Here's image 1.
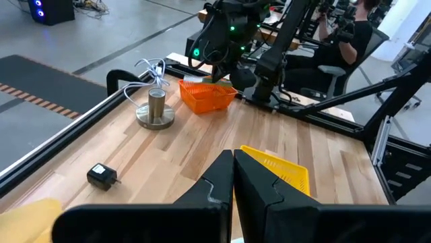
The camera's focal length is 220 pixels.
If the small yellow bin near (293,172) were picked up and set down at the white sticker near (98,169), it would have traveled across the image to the left.
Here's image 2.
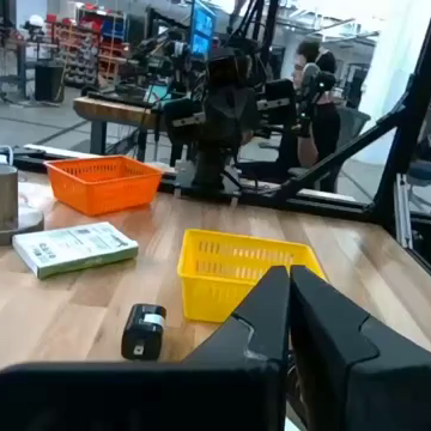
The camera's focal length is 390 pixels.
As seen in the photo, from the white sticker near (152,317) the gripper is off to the right.
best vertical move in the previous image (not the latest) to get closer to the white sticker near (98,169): down
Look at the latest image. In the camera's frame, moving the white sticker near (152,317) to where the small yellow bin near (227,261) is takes 5.3 centimetres right, 3.4 centimetres up and 14.7 centimetres forward.
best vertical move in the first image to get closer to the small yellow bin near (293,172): down
